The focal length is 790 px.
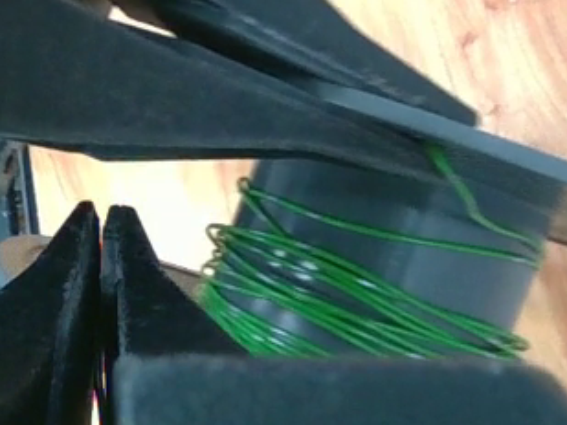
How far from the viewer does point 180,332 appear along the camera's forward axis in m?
0.088

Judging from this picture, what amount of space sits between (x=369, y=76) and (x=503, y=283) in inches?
3.28

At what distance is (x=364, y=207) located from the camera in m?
0.194

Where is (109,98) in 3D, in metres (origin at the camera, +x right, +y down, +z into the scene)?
(-0.024, -0.016, 0.107)

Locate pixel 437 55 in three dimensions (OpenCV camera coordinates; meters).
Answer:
(0.073, -0.077, 0.395)

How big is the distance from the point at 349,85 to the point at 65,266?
6.0 centimetres

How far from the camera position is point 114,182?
17.56 inches

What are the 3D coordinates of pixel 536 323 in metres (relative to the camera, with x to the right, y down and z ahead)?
(0.107, 0.047, 0.376)

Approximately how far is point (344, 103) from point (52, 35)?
0.058m

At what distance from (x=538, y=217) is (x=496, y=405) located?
169 mm

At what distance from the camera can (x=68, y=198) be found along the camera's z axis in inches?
17.95

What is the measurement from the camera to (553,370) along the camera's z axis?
1.223ft

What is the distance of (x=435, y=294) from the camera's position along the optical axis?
0.643 ft

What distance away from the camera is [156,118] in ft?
0.378

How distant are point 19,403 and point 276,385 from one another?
0.026m

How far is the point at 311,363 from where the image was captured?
1.42 inches

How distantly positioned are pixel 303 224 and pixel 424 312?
0.034 metres

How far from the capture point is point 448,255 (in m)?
0.195
